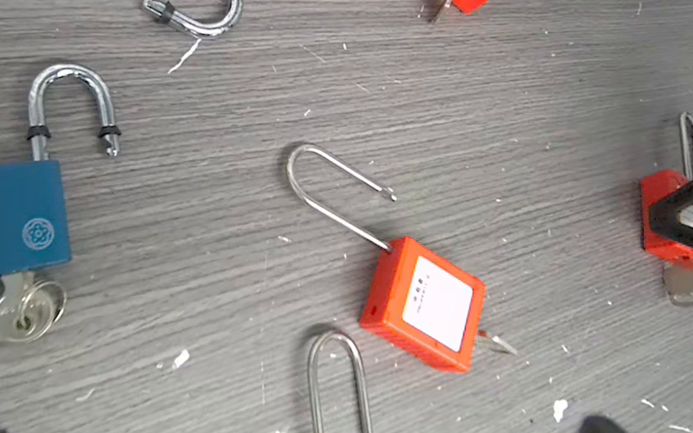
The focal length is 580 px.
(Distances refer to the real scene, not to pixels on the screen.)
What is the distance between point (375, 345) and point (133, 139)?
0.440ft

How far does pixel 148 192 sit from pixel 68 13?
7.7 centimetres

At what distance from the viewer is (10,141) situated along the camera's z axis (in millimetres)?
201

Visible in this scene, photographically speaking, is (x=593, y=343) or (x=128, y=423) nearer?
(x=128, y=423)

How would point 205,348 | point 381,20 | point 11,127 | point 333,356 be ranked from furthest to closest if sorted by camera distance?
point 381,20 → point 333,356 → point 205,348 → point 11,127

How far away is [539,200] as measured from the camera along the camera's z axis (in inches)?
13.33

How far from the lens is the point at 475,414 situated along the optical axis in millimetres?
290

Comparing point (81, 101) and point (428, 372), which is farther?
point (428, 372)

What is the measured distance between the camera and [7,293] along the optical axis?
0.19 metres

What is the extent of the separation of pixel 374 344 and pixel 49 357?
134 millimetres

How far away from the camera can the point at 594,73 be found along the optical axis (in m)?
0.39

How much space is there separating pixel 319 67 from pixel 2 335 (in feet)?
0.56

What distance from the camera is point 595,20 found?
1.310 feet

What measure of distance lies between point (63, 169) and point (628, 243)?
0.32m

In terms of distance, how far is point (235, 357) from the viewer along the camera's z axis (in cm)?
23.5

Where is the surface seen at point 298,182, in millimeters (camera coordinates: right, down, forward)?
(-22, -16, 263)

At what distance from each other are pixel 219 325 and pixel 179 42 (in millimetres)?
114

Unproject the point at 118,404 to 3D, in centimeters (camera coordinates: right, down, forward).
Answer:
(-8.2, 6.1, 21.0)

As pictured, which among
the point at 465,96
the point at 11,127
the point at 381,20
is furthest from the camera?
the point at 465,96

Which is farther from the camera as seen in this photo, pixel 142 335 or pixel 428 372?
pixel 428 372

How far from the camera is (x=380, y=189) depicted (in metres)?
0.28

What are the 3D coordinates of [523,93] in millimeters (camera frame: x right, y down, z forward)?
(102, -70, 349)

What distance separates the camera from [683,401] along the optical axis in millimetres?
365
